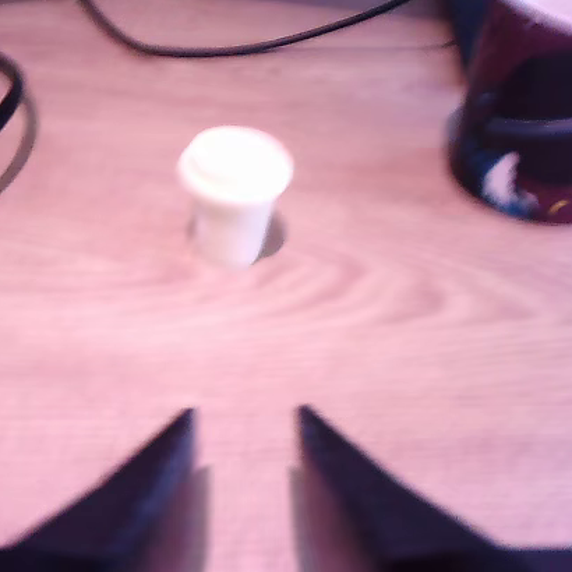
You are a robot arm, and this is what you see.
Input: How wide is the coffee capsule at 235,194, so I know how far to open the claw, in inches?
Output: around 1.2 inches
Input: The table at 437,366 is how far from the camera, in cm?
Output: around 20.5 centimetres
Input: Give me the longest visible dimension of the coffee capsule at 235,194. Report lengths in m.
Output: around 0.049 metres
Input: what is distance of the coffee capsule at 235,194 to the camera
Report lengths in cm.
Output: around 20.3 centimetres
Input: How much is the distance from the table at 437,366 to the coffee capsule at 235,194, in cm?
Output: around 8.6 centimetres
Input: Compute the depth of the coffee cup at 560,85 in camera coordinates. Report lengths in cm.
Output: around 22.2 centimetres
